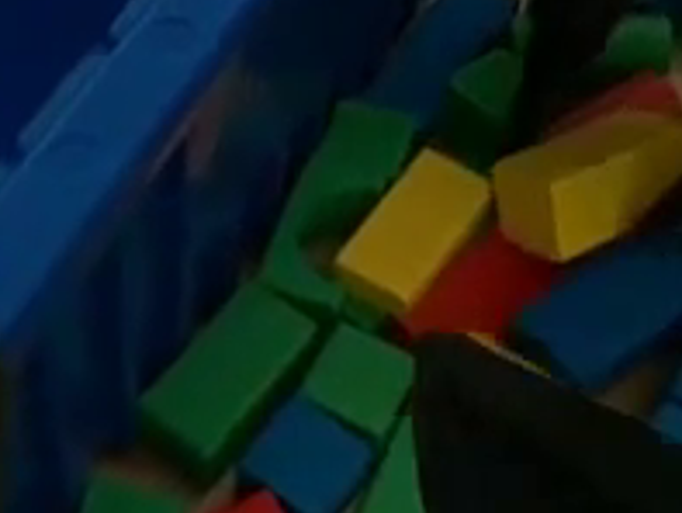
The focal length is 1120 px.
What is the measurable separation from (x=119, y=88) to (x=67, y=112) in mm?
11

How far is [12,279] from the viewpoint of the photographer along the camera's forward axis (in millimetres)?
175

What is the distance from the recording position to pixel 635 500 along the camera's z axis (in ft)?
0.26

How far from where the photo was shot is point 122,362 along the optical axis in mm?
308

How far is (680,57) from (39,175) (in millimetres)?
373

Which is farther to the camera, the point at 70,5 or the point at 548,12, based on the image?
the point at 70,5

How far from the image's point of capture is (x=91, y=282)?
242 millimetres

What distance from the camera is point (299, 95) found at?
0.35 metres

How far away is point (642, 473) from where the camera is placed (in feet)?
0.27

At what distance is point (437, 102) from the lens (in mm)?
450

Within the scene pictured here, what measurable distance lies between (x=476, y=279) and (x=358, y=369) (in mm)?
57

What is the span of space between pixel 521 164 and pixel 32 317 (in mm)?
249

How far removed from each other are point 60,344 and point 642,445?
0.588ft

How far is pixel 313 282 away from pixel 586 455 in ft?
1.00

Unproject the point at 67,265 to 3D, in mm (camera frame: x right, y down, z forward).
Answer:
(-46, 2, 182)

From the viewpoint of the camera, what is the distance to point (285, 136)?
0.36 meters

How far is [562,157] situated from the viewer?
39.9 centimetres

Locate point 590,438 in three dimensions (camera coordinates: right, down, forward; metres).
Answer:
(0.018, 0.013, 0.088)

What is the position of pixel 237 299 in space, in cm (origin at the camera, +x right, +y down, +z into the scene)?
(-3.6, 1.4, 38.0)
